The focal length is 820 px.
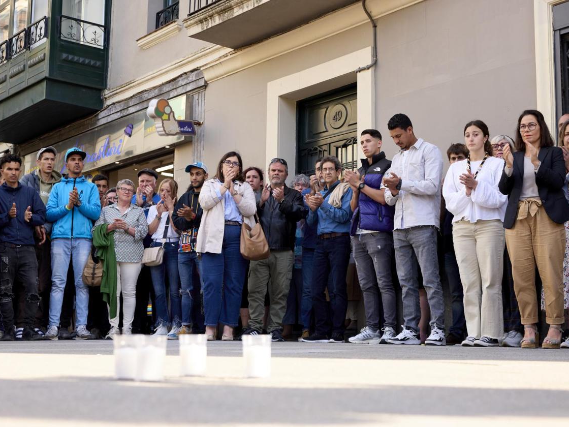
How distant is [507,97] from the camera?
8.81m

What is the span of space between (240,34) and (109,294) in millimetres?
4531

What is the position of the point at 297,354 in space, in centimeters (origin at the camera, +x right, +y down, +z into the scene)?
(9, 94, 547)

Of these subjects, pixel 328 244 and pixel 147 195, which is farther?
pixel 147 195

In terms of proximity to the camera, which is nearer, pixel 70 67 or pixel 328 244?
pixel 328 244

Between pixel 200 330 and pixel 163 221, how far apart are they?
4.60 ft

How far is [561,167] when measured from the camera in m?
6.71

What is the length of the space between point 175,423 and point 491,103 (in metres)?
7.53

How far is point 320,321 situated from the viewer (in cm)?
852

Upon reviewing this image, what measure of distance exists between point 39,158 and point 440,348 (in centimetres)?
600

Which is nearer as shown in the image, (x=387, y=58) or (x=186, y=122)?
(x=387, y=58)

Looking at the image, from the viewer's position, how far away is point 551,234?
675 cm

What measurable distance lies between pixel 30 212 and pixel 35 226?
0.26 m

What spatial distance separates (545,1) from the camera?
858 centimetres

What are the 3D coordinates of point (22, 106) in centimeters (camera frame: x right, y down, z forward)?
(-498, -203, 1565)

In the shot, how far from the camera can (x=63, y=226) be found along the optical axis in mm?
9762

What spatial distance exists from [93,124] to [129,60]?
1550 mm

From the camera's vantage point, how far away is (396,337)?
7.54 metres

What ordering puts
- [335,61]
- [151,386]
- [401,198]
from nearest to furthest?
[151,386], [401,198], [335,61]

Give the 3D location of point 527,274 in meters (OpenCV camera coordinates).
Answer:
(2.03, 0.51, 6.88)

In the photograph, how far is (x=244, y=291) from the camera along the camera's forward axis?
948 centimetres

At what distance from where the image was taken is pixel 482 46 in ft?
30.2

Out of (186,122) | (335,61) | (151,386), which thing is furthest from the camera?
(186,122)
